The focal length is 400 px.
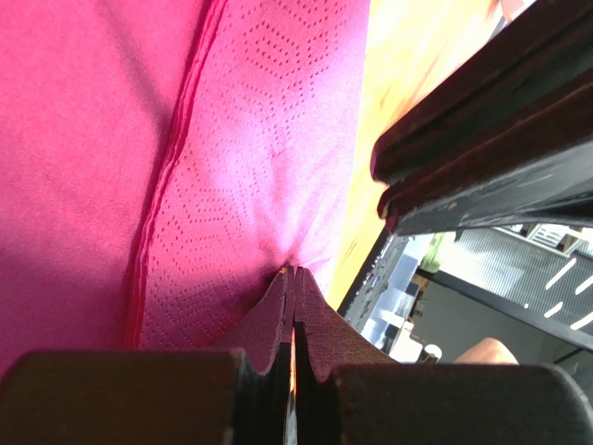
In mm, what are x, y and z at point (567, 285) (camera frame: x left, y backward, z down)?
(-2764, -4056, 646)

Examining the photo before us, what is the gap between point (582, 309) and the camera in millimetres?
3923

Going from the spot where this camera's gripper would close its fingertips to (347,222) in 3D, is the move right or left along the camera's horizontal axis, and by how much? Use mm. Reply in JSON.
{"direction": "right", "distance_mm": 30}

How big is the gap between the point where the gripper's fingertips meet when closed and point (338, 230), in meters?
0.033

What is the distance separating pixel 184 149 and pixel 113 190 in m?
0.017

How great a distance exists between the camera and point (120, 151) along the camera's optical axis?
69 millimetres

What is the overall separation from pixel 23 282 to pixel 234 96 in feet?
0.176

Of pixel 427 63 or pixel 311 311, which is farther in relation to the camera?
pixel 427 63

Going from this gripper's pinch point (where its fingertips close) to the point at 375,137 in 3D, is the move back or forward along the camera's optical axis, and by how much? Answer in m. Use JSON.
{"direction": "forward", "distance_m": 0.054}

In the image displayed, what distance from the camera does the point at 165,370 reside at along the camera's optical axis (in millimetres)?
32

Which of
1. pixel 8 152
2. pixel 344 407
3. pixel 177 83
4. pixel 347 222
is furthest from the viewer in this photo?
pixel 347 222

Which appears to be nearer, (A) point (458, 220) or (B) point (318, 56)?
(A) point (458, 220)

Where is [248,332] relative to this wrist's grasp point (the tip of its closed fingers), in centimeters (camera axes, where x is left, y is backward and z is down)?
(0.9, 6.4, 0.3)

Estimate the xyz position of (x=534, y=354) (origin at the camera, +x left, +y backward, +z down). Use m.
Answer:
(-2.277, -3.805, 1.265)

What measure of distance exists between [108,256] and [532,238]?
16.564 feet

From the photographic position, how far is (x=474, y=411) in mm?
31

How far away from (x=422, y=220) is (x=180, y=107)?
50mm

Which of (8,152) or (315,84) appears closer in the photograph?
(8,152)

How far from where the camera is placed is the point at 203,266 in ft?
0.341

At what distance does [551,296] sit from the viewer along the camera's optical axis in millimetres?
4039

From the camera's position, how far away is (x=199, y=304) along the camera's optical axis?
10.8cm

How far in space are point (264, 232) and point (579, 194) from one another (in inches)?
3.17

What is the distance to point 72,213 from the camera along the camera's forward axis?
65mm

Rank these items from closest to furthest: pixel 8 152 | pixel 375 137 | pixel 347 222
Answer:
pixel 8 152, pixel 375 137, pixel 347 222

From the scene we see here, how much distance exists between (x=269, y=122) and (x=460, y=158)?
54 mm

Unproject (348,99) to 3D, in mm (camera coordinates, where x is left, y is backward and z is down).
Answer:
(-16, -125, -38)

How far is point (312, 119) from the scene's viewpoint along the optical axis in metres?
0.116
